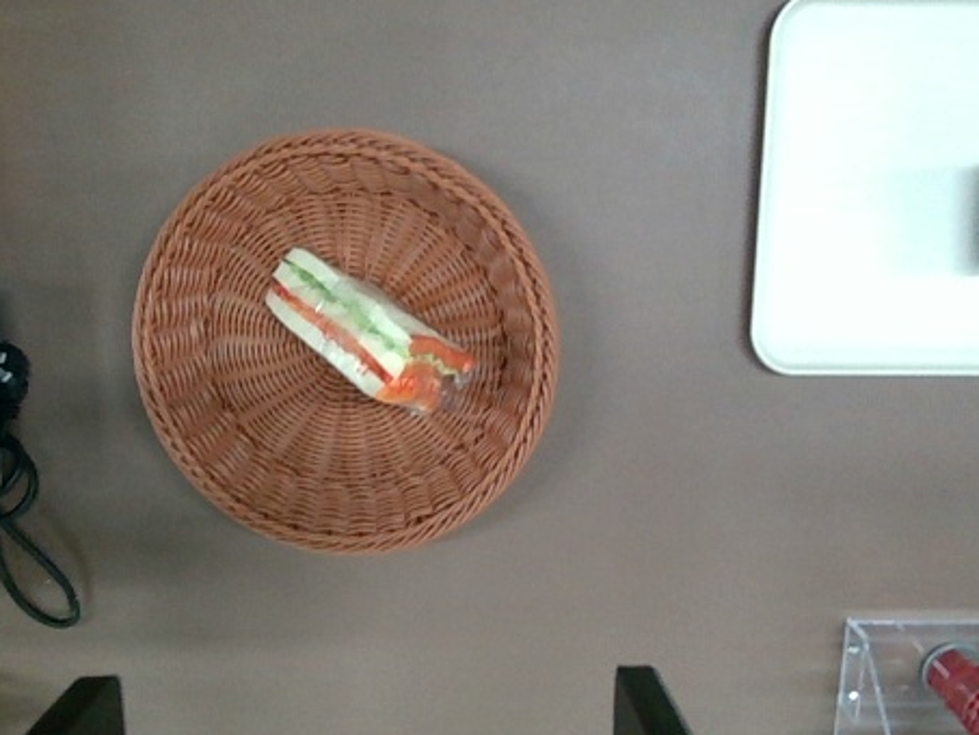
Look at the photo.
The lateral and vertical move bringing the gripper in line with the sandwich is 5.8 cm to the left and 3.7 cm up.
